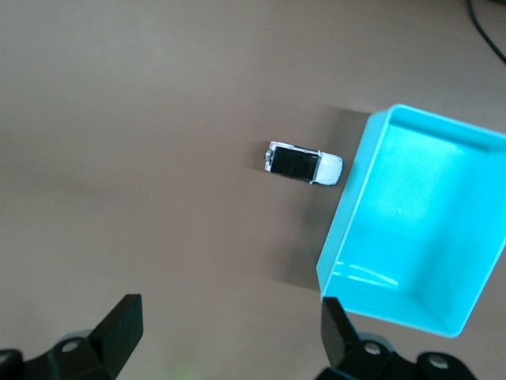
In the eye-in-hand camera, the up/down gap between the gripper's aim and the white jeep toy @ <302, 164> is 6 cm up.
Along the tool axis, the white jeep toy @ <302, 164> sits beyond the tool tip by 34 cm.
With respect to the fingers, the white jeep toy @ <302, 164> is located on the right.
